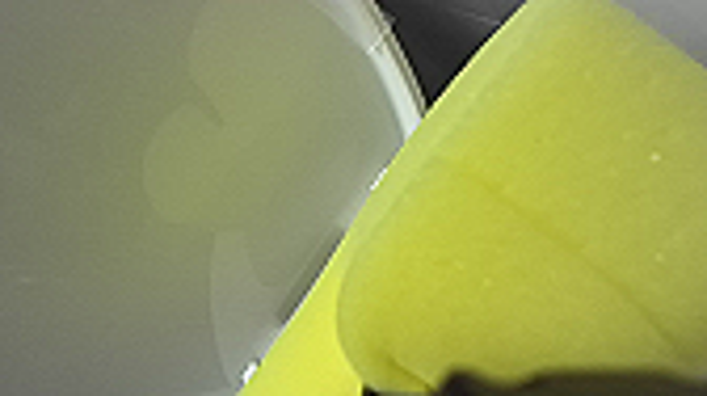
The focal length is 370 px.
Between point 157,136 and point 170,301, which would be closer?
point 157,136

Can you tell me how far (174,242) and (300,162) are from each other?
0.324 feet

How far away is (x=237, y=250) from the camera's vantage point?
10.33 inches

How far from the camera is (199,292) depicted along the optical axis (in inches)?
10.40

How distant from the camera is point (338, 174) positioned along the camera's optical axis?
266 millimetres

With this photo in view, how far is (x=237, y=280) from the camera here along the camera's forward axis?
272 mm

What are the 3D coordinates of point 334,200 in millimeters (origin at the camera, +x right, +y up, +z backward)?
(-7, 1, -274)

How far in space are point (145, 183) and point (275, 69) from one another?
4.07 inches

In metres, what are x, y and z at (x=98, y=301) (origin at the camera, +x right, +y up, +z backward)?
(-0.157, -0.064, -0.234)

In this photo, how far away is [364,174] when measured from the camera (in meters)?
0.272

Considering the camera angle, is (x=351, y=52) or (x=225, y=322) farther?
(x=225, y=322)

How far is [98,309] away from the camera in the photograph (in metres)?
0.236

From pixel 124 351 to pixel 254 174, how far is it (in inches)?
6.09

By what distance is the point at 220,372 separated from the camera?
30.0 cm

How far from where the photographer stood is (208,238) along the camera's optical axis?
25.1cm

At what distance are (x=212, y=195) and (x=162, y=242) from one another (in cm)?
4.4

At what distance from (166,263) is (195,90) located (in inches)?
4.54

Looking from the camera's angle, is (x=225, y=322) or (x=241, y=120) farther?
(x=225, y=322)

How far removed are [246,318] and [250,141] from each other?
142mm

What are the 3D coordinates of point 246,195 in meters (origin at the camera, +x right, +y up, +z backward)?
(-0.066, 0.004, -0.248)

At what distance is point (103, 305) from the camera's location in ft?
0.776
